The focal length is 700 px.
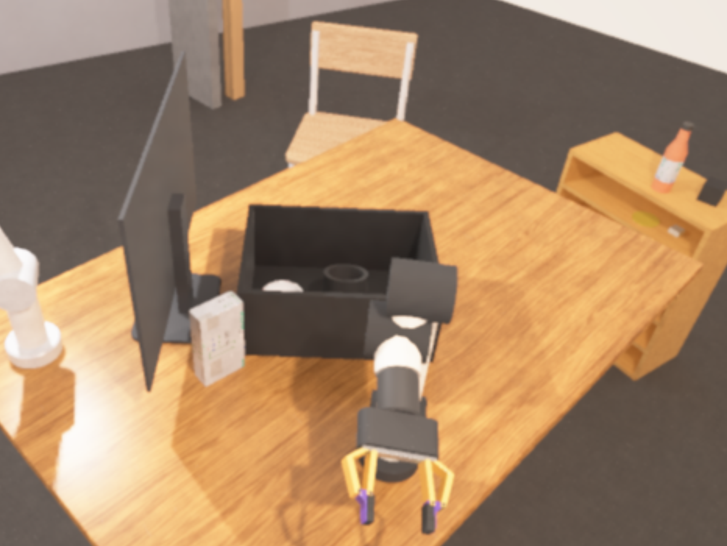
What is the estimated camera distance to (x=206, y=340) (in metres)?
1.26

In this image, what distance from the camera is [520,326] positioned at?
1553mm

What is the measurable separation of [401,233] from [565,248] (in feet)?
1.53

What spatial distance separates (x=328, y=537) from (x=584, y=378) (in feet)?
2.10

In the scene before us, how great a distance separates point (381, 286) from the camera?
1610 millimetres

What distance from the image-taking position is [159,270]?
1.25 m

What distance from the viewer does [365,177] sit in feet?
6.48

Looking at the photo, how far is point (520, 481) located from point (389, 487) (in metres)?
1.15

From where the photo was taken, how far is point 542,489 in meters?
2.21

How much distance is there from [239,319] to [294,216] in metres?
0.34

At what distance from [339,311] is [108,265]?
603 mm

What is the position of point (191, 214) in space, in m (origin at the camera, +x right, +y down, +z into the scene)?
(-0.402, -0.136, 1.600)

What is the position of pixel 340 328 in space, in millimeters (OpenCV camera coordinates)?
(-45, 109, 1369)

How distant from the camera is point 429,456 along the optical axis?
0.93 meters

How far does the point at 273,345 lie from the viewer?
54.79 inches

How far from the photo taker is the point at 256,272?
1.61m

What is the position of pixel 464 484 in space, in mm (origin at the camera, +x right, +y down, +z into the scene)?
(174, 368, 1225)

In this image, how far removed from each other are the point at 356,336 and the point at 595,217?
2.846 ft
